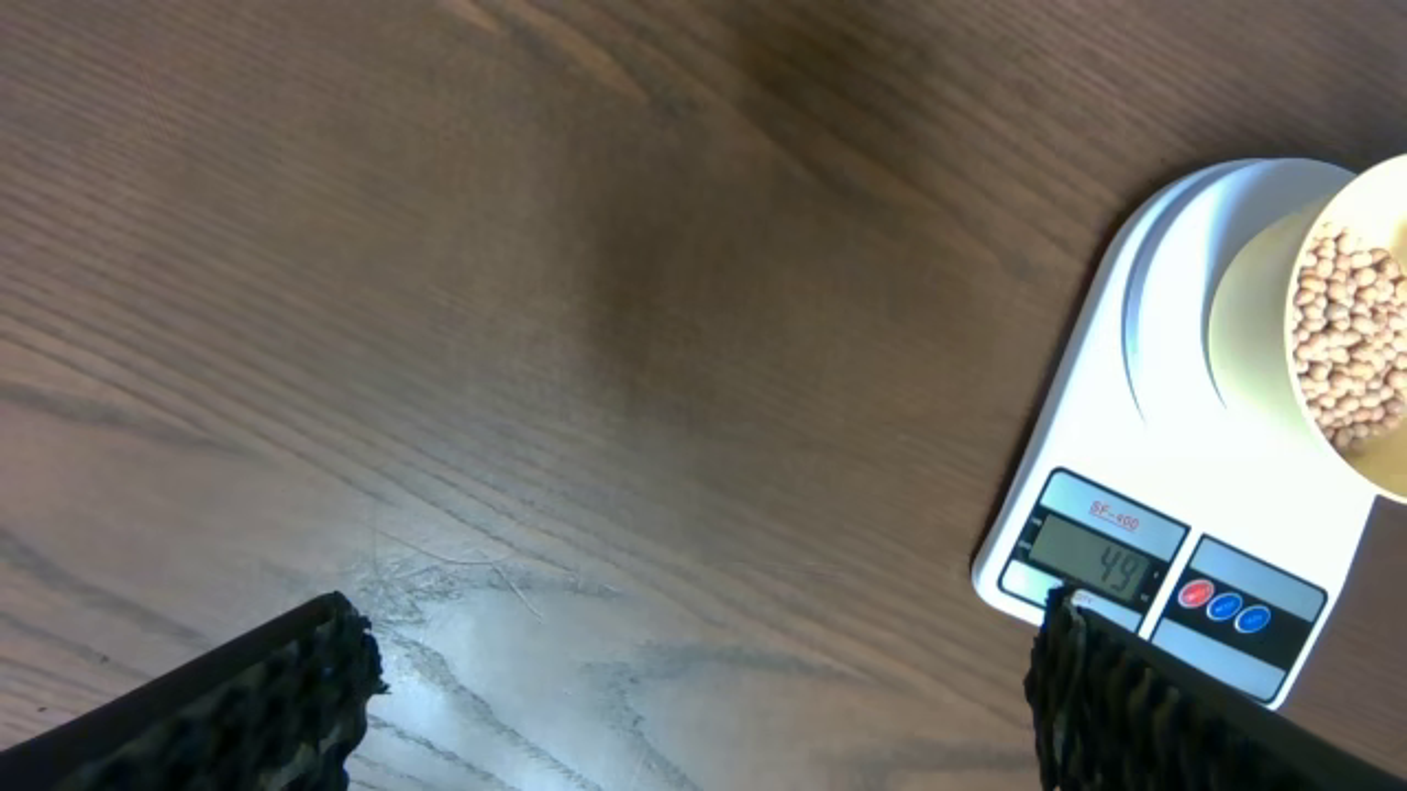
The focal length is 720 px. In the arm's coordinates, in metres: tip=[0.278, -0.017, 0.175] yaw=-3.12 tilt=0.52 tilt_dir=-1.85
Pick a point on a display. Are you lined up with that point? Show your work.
Display: at (1091, 559)
Going straight down, the gripper lands at: (624, 503)
Error right in the picture ≈ 0.185 m
Error up in the picture ≈ -0.022 m
Picture right, in the arm's axes = (cos(yaw), sin(yaw)) = (cos(-3.12), sin(-3.12)) = (-1.000, -0.022)
Picture up, in the arm's axes = (-sin(yaw), cos(yaw)) = (0.022, -1.000)
Move = error right * picture right + error up * picture up = 0.185 * (-1.000, -0.022) + (-0.022) * (0.022, -1.000) = (-0.185, 0.018) m
Goal = tip + move = (0.278, -0.017) + (-0.185, 0.018) = (0.093, 0.001) m
Length of the move = sqrt((-0.185)^2 + 0.018^2) = 0.186 m
Lined up (within 0.02 m)? 0.186 >= 0.02, so no
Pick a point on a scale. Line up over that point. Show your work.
Scale: at (1175, 513)
Going straight down, the gripper lands at: (624, 503)
Error right in the picture ≈ 0.220 m
Error up in the picture ≈ -0.004 m
Picture right, in the arm's axes = (cos(yaw), sin(yaw)) = (cos(-3.12), sin(-3.12)) = (-1.000, -0.022)
Picture up, in the arm's axes = (-sin(yaw), cos(yaw)) = (0.022, -1.000)
Move = error right * picture right + error up * picture up = 0.220 * (-1.000, -0.022) + (-0.004) * (0.022, -1.000) = (-0.220, -0.001) m
Goal = tip + move = (0.278, -0.017) + (-0.220, -0.001) = (0.058, -0.018) m
Length of the move = sqrt((-0.220)^2 + (-0.001)^2) = 0.220 m
Lined up before the move (within 0.02 m)? 0.220 >= 0.02, so no
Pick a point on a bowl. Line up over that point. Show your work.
Bowl: at (1254, 304)
Going straight down, the gripper lands at: (624, 503)
Error right in the picture ≈ 0.208 m
Error up in the picture ≈ 0.073 m
Picture right, in the arm's axes = (cos(yaw), sin(yaw)) = (cos(-3.12), sin(-3.12)) = (-1.000, -0.022)
Picture up, in the arm's axes = (-sin(yaw), cos(yaw)) = (0.022, -1.000)
Move = error right * picture right + error up * picture up = 0.208 * (-1.000, -0.022) + 0.073 * (0.022, -1.000) = (-0.206, -0.078) m
Goal = tip + move = (0.278, -0.017) + (-0.206, -0.078) = (0.072, -0.095) m
Length of the move = sqrt((-0.206)^2 + (-0.078)^2) = 0.220 m
Lined up before the move (within 0.02 m)? 0.220 >= 0.02, so no
